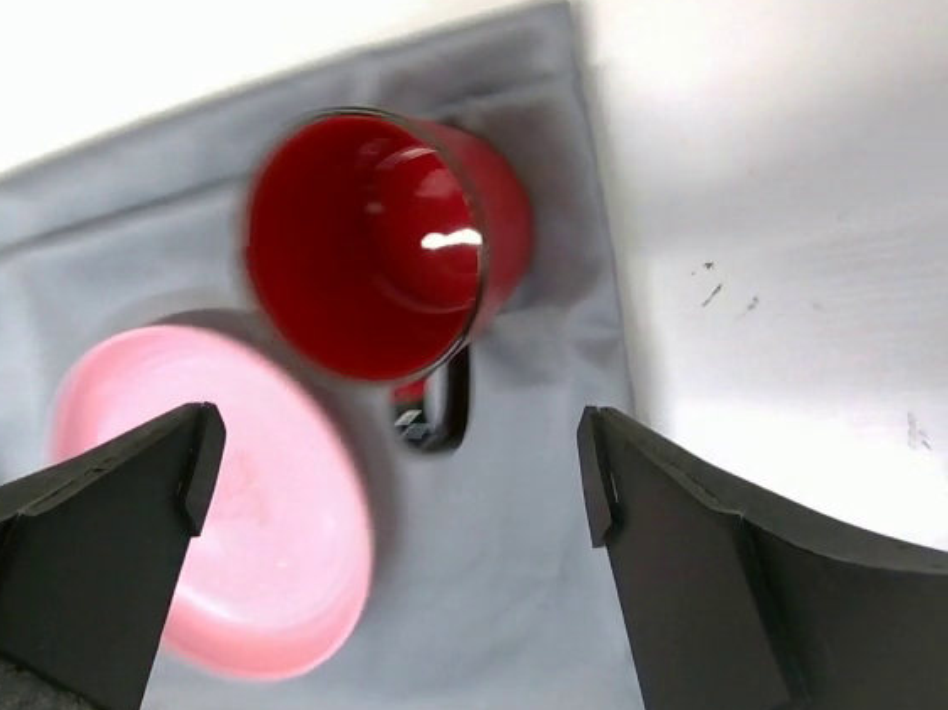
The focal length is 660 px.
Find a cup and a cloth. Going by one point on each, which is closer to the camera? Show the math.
Cup: at (392, 221), depth ~ 28.5 cm
Cloth: at (488, 640), depth ~ 32.5 cm
Depths: 28.5 < 32.5
Closer: cup
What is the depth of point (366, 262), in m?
0.287
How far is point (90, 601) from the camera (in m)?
0.098
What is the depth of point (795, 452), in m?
0.256
